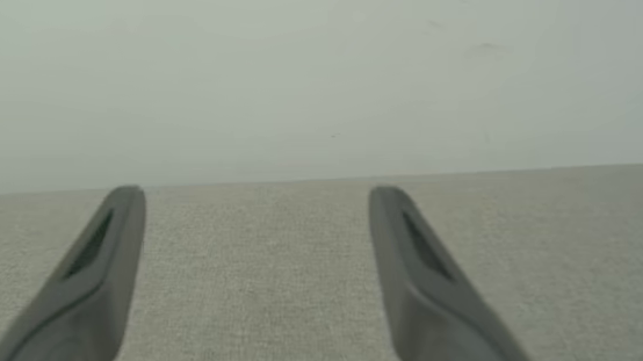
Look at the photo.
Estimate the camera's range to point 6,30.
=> about 61.0 cm
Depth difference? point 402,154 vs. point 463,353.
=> about 59.0 cm
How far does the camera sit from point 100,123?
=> about 65.5 cm
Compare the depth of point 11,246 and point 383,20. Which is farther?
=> point 383,20
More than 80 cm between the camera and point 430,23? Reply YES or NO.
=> NO
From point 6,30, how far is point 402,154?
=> about 47.9 cm
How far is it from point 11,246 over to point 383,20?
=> about 42.1 cm
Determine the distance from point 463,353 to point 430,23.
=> about 56.7 cm
